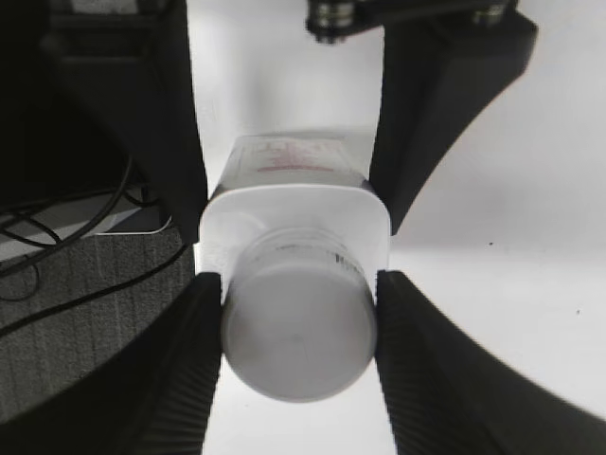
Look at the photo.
<question>What depth does the camera see the round white cap at?</question>
<answer>approx. 11.4 cm</answer>
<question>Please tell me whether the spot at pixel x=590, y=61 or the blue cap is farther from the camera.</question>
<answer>This photo doesn't show any blue cap.</answer>
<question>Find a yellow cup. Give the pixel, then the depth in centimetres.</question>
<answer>I don't see a yellow cup.</answer>
